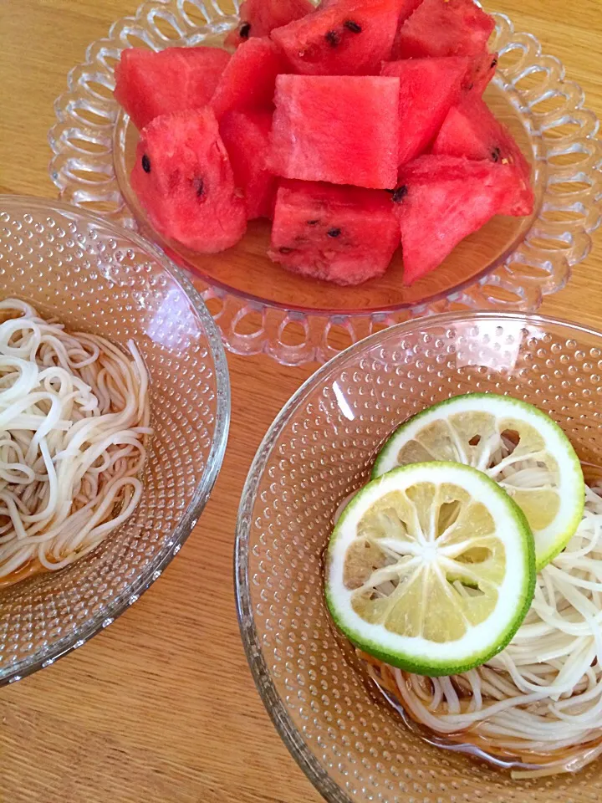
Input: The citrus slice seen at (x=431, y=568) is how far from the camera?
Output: 25.0 cm.
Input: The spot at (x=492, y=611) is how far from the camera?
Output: 24.4 cm.
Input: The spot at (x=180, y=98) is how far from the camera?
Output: 32.0 cm.
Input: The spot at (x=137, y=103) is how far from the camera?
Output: 32.4 cm.
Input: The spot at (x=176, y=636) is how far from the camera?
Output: 29.1 cm.
